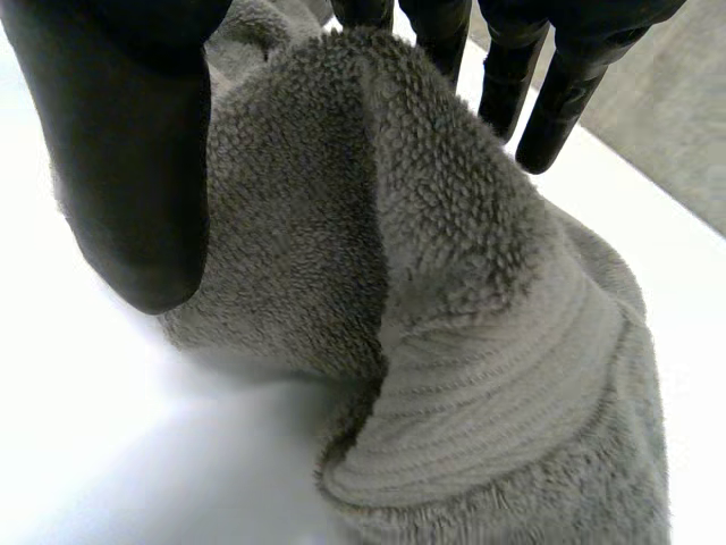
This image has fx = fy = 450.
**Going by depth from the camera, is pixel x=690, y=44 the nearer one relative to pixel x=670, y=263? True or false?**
false

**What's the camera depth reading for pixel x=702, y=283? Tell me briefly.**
It's 17.6 inches away.

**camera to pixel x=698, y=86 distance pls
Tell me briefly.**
Maybe 21.2 inches.

